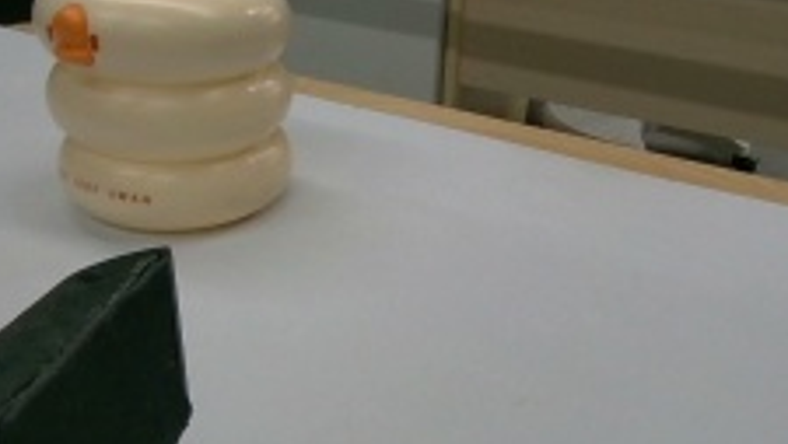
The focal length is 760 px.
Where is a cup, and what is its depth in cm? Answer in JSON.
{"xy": [173, 99], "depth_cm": 29.6}
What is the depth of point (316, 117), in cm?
46.9
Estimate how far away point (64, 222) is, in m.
0.327
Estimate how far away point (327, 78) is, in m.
1.662
